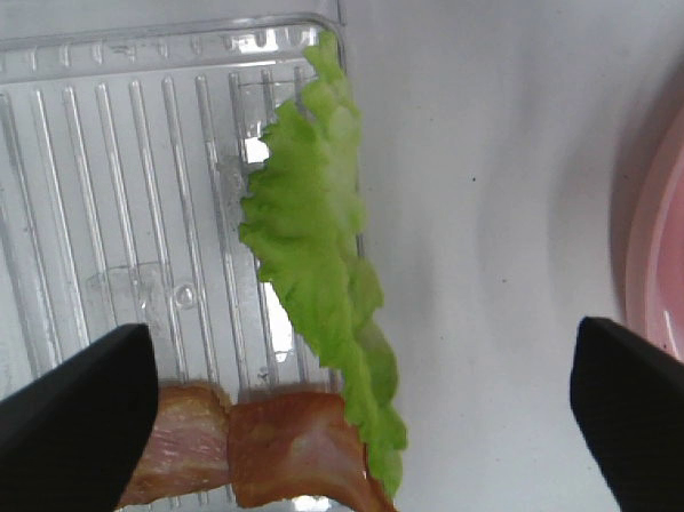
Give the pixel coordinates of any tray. [114, 191]
